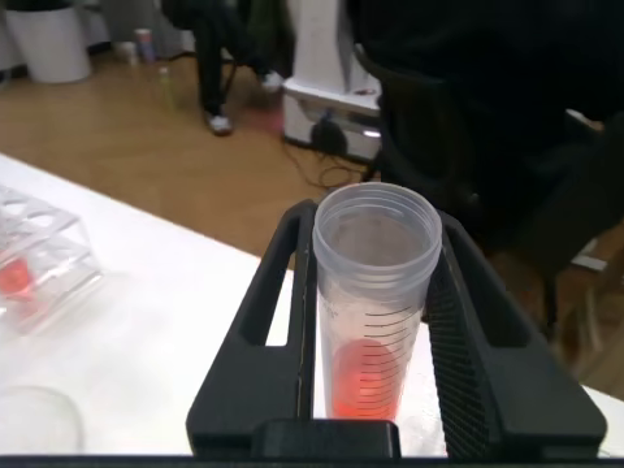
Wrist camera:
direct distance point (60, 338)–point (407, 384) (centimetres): 28.9
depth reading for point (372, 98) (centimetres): 189.5
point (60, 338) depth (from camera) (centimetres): 36.1
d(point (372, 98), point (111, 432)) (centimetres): 181.2
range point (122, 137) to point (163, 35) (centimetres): 124.8
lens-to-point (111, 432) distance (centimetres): 30.0
